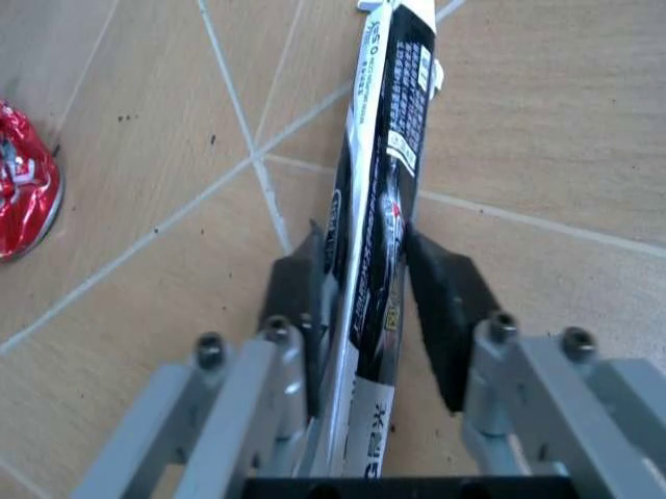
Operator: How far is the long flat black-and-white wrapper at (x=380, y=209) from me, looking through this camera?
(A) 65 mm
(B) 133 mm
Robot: (B) 133 mm
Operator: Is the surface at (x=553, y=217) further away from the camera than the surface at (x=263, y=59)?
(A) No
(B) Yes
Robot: (A) No
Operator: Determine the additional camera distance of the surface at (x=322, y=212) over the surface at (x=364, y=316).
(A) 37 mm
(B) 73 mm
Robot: (A) 37 mm
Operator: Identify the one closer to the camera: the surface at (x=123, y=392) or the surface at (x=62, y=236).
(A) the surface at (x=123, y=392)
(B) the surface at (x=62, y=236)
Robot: (A) the surface at (x=123, y=392)
